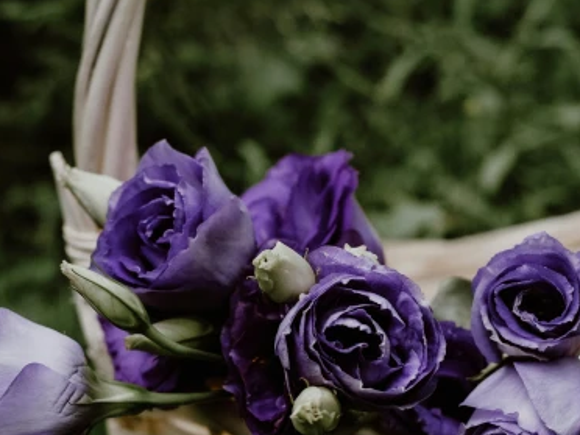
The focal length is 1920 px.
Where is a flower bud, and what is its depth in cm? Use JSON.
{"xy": [108, 297], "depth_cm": 68.1}
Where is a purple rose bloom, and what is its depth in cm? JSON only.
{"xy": [264, 378], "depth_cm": 69.5}
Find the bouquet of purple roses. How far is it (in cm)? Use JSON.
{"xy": [293, 334], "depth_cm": 67.3}
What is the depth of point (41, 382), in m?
0.683
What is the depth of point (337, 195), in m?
0.730
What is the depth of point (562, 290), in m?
0.678
